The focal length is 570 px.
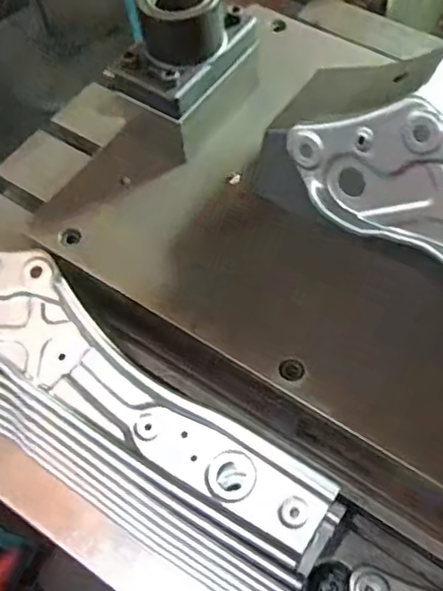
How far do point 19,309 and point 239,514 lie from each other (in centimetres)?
28.0

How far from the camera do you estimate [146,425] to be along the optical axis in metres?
0.486

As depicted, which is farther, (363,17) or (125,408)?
(363,17)

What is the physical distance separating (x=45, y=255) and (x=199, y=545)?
0.304m

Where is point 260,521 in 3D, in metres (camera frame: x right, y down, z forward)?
(0.031, 0.182, 0.442)

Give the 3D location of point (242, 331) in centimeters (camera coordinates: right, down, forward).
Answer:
(2.1, 3.8, 57.6)

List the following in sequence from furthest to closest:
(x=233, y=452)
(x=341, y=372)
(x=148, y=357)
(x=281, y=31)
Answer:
1. (x=281, y=31)
2. (x=148, y=357)
3. (x=341, y=372)
4. (x=233, y=452)

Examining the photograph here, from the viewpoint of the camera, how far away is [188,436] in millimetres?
476

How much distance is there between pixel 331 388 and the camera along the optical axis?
539 mm

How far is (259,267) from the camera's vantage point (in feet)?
1.862

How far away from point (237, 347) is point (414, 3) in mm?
749

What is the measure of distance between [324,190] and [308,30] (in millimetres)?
325

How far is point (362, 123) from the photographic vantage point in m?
0.447

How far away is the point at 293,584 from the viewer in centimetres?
41.8

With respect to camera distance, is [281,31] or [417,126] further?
[281,31]

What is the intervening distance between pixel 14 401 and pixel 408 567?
40.4cm

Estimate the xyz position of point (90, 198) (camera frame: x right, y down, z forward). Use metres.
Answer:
(-0.132, -0.095, 0.603)

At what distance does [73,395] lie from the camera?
50.5cm

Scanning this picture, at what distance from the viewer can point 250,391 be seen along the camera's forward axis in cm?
58.3

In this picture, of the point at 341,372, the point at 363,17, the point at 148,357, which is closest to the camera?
the point at 341,372

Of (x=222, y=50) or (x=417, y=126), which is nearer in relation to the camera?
(x=417, y=126)

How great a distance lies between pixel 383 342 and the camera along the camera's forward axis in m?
0.516

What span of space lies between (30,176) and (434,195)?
0.567 metres
